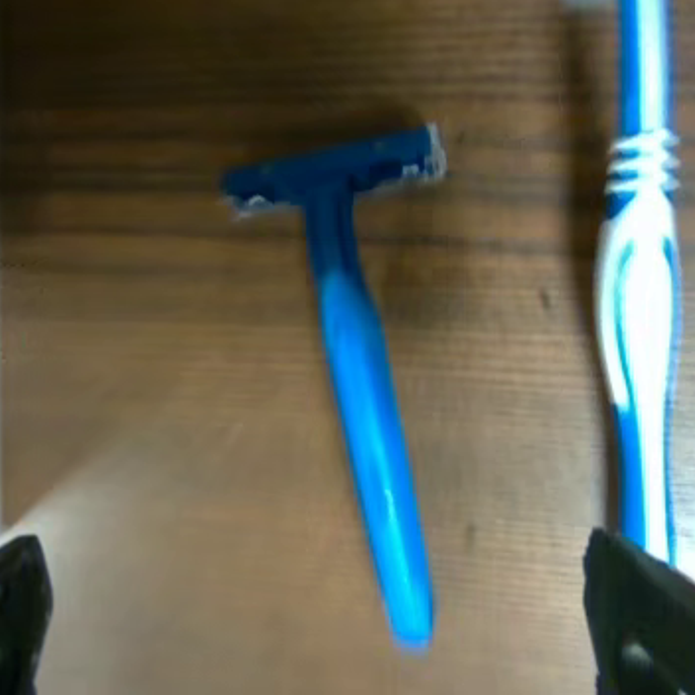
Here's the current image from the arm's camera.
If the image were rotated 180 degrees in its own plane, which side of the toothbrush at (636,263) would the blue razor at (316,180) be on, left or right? right
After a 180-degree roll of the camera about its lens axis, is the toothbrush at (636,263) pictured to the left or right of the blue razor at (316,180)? left
